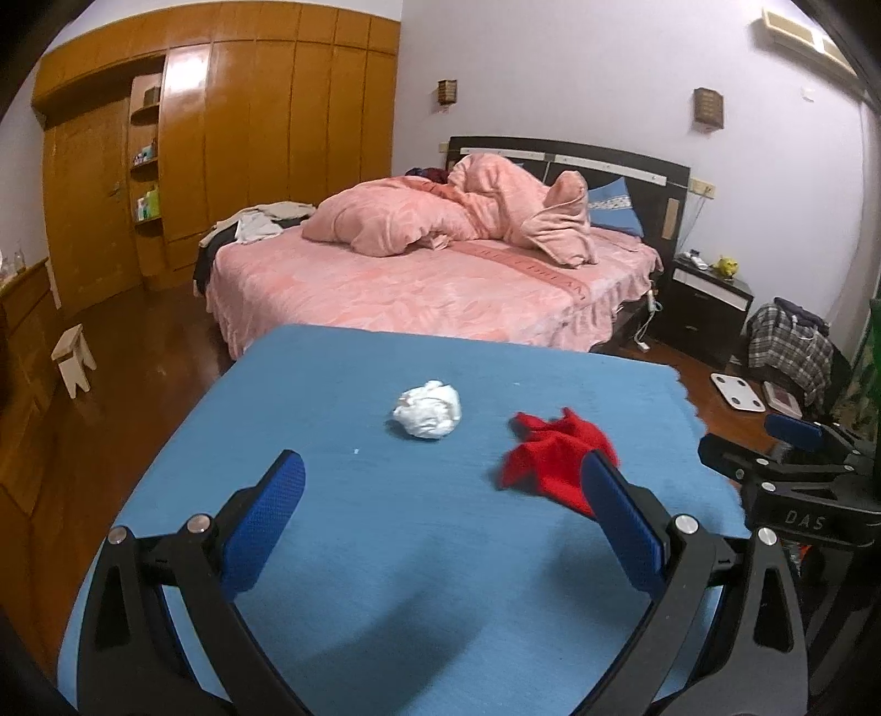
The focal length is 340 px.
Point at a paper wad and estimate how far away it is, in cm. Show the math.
Location: (427, 409)
Opposite edges: (408, 433), (451, 386)
Apparent size = √((451 - 408)² + (433 - 386)²) = 64 px
Real size ≈ 5.5 cm
Distance from the camera = focal length · real size / apparent size = 340 · 5.5 / 64 = 29.2 cm
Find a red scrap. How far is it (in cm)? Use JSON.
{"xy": [551, 456], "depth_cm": 23.5}
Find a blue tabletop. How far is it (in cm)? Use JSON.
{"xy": [340, 527], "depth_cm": 21.2}
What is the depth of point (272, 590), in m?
0.160
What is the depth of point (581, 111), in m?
1.696
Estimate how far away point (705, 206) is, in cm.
140.7
